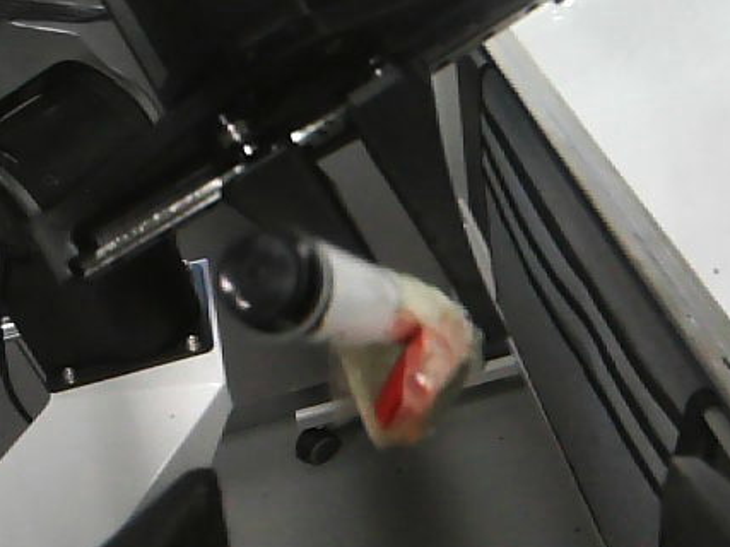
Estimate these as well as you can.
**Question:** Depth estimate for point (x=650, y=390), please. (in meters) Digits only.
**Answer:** 0.504

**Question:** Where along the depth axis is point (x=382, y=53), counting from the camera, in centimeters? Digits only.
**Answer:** 21.6

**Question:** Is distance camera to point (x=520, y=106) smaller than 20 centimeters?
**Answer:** Nope.

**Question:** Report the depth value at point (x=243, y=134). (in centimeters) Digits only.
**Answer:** 21.1

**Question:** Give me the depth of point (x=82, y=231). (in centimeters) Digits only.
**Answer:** 22.8

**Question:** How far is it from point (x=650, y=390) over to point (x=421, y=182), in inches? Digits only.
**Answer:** 13.6

